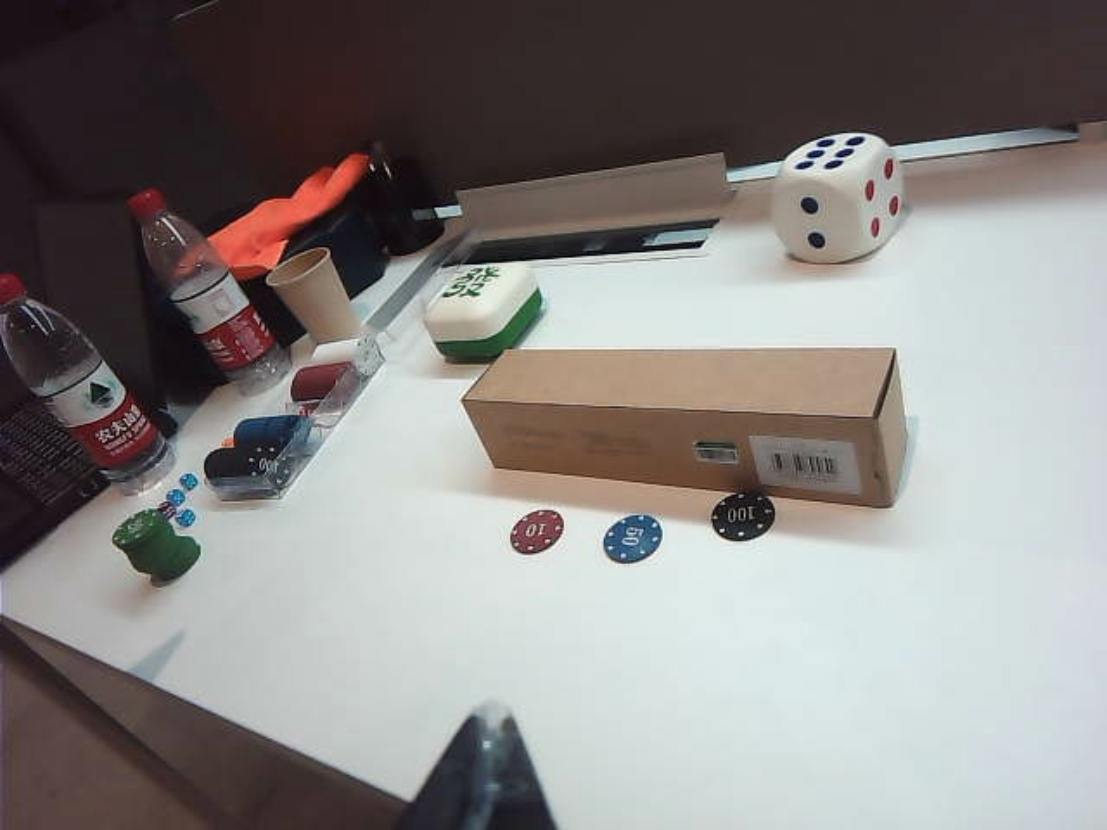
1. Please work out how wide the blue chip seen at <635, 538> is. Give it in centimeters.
~3.7cm.
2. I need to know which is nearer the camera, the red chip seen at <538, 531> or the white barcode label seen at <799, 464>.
The white barcode label.
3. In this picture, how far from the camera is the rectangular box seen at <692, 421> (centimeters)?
~48.0cm.
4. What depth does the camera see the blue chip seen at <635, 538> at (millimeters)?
~497mm.
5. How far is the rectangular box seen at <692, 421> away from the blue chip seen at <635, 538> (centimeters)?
~8.4cm.
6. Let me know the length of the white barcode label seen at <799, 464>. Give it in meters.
~0.059m.
